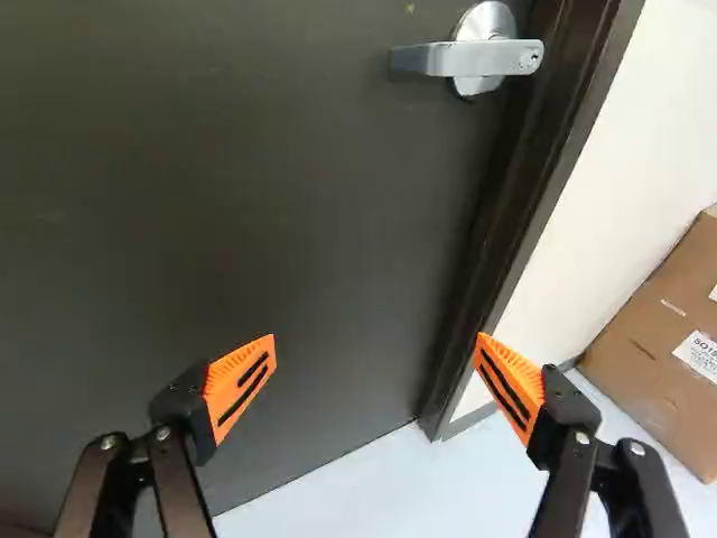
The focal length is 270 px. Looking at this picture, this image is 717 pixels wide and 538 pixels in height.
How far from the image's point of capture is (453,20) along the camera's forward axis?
0.249 meters

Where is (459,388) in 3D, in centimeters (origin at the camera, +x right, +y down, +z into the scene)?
(22.2, 26.1, 64.3)

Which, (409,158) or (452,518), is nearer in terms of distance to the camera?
(409,158)

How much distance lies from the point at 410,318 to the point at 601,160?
1.207 feet

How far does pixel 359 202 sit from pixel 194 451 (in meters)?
0.276

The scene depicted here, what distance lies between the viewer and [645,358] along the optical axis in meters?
0.819

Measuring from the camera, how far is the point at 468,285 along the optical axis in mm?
482

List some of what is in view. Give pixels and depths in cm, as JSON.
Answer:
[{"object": "door", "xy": [223, 202], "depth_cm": 26.0}, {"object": "handle", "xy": [476, 56], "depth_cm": 21.4}]

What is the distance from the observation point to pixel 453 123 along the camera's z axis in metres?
0.312

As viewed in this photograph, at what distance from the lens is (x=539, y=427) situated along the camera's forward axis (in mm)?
114

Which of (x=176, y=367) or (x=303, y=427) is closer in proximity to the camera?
(x=176, y=367)

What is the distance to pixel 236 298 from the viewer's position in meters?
0.329

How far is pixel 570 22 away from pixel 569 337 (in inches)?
31.86

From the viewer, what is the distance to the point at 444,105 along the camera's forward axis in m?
0.295

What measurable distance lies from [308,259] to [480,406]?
0.784 meters

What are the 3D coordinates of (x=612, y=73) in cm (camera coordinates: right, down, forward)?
(24.2, -20.6, 25.3)

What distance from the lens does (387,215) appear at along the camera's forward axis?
1.147 feet

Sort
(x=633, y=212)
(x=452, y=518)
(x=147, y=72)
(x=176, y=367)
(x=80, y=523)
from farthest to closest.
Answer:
(x=452, y=518), (x=633, y=212), (x=176, y=367), (x=147, y=72), (x=80, y=523)
